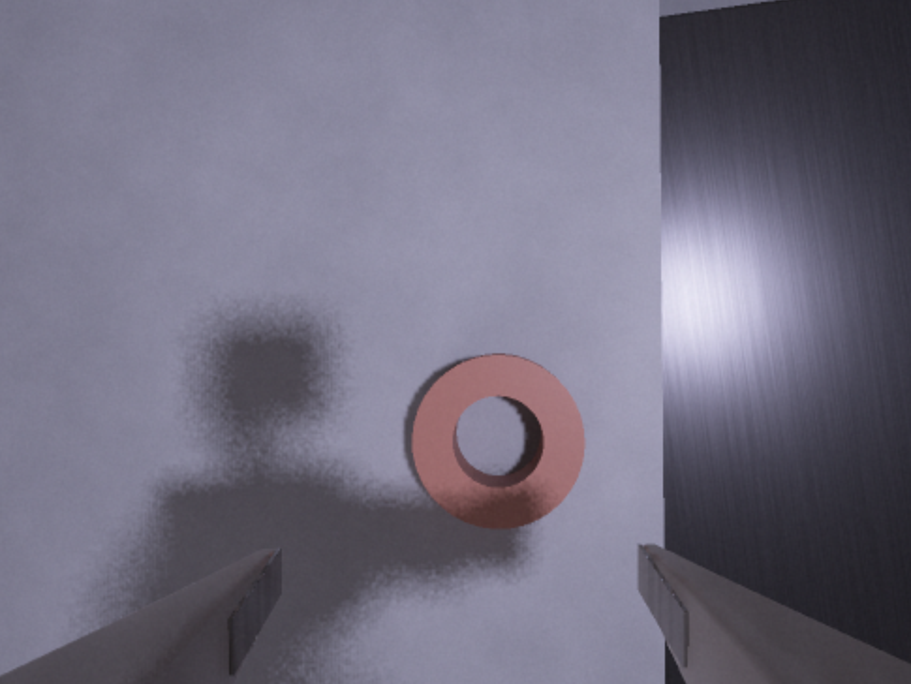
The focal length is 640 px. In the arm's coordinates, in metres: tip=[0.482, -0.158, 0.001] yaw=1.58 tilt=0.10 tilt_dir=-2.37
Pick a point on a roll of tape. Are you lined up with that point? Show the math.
Roll of tape: at (485, 489)
Going straight down, the gripper lands at: (476, 485)
Offset right in the image ~ 0.004 m
Offset up in the image ~ -0.001 m
Image right, in the arm's axes = (cos(yaw), sin(yaw)) = (cos(1.58), sin(1.58)) = (-0.009, 1.000)
Image up, in the arm's axes = (-sin(yaw), cos(yaw)) = (-1.000, -0.009)
Move = offset right * image right + offset up * image up = 0.004 * (-0.009, 1.000) + (-0.001) * (-1.000, -0.009) = (0.001, 0.004) m
Target = tip + move = (0.482, -0.158) + (0.001, 0.004) = (0.483, -0.154) m
Distance to move = sqrt(0.001**2 + 0.004**2) = 0.004 m
Lined up (within 0.02 m)? 0.004 < 0.02, so yes
